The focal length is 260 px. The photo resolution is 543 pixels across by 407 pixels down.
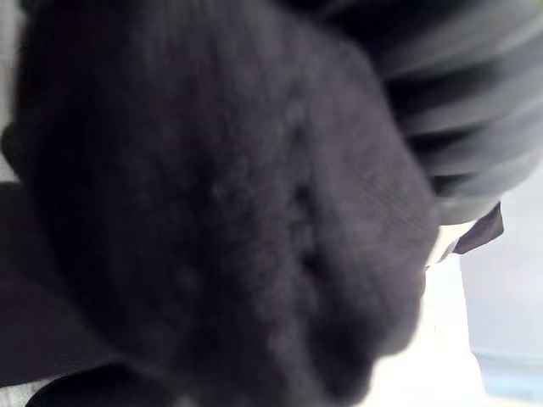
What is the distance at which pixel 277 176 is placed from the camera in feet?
0.207

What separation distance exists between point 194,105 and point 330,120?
0.032m

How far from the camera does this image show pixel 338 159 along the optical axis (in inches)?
2.05

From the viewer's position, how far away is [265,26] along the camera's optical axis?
0.059 meters

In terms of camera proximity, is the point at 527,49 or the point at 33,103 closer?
the point at 527,49

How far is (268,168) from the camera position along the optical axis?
0.066m

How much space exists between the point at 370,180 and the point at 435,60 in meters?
0.024

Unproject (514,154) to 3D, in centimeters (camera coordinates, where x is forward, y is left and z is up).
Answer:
(6.2, -5.7, 1.4)

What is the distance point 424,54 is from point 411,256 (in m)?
0.038

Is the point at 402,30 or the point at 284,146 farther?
the point at 284,146

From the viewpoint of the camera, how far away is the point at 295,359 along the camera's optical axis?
0.052 meters

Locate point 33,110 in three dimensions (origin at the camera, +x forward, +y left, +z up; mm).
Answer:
(69, 66, 27)

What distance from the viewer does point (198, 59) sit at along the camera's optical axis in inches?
2.30

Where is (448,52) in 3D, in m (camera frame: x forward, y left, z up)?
(0.046, -0.030, 0.028)

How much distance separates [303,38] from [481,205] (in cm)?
7.4

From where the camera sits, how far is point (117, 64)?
61 millimetres

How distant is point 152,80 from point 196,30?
1.5cm

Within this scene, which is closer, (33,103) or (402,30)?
(402,30)

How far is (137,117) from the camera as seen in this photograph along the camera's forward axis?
0.205 feet

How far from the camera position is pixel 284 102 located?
0.063 meters

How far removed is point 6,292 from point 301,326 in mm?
71
